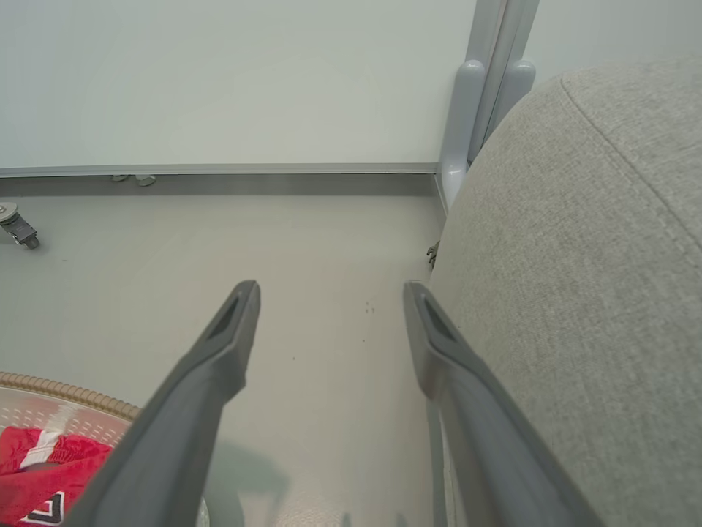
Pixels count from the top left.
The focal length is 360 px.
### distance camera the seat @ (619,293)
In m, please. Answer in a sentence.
It's roughly 0.137m from the lens.

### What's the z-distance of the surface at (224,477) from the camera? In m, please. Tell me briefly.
Depth: 0.354m.

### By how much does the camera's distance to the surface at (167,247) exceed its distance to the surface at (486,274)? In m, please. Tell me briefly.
Estimated 0.359m.

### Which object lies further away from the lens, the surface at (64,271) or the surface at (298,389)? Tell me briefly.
The surface at (64,271), I'd say.

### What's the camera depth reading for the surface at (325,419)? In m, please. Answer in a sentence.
The depth is 0.397m.

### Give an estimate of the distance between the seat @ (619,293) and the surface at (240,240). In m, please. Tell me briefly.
~0.533m

